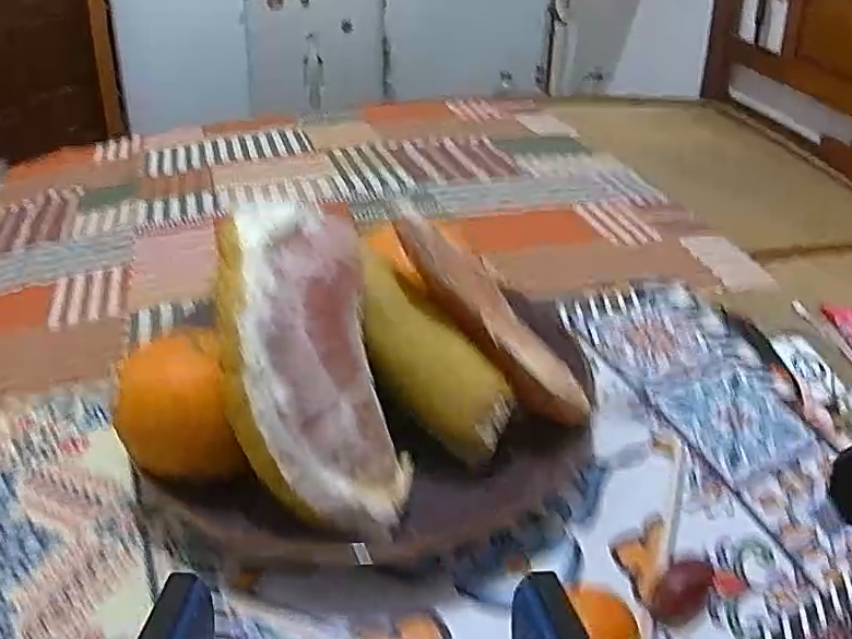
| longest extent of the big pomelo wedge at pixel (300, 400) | 115 mm |
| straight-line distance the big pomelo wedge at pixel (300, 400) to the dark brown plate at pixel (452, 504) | 68 mm |
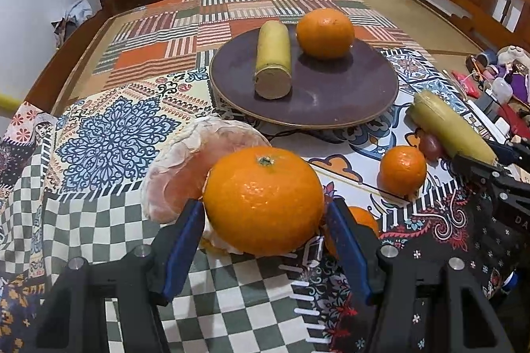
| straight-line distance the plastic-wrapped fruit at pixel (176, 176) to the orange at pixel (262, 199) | 54 mm |
